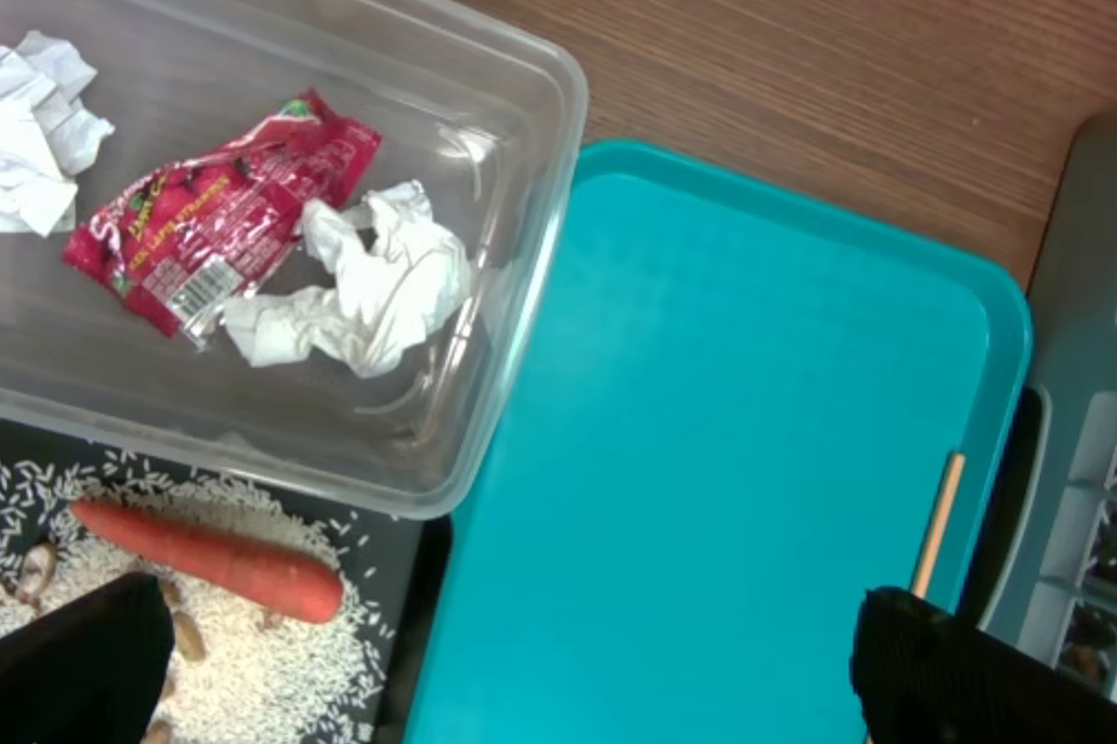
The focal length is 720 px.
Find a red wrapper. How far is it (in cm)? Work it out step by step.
Position in the image: (189, 238)
Edges: (123, 301), (326, 107)
Apparent size = sqrt((326 - 123)**2 + (301 - 107)**2) = 281 px
Actual size ~ 12.3 cm
Depth = focal length * actual size / apparent size = 720 * 12.3 / 281 = 31.5 cm
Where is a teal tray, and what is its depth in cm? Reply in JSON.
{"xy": [781, 348], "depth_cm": 40.1}
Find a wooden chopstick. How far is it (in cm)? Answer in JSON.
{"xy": [947, 490], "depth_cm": 42.0}
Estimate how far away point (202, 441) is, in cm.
26.0
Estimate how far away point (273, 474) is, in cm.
26.0
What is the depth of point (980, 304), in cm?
41.7
